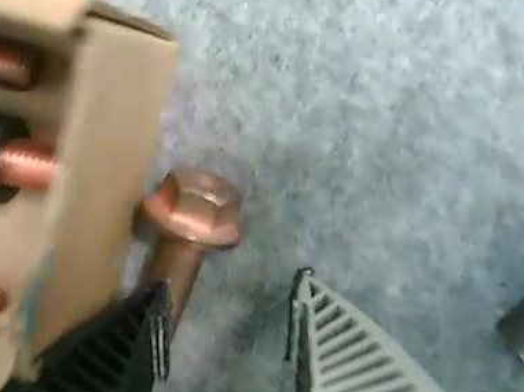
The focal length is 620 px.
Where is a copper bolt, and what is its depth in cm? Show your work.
Pixel: (194, 211)
Edge pixels: (146, 282), (222, 179)
Size in the image = sqrt((222 - 146)**2 + (282 - 179)**2) = 128 px
Real size ~ 2.6 cm
Depth = focal length * real size / size in the image = 620 * 2.6 / 128 = 12.6 cm
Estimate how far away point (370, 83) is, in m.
0.12
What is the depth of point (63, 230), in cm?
9.4
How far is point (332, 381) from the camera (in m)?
0.09
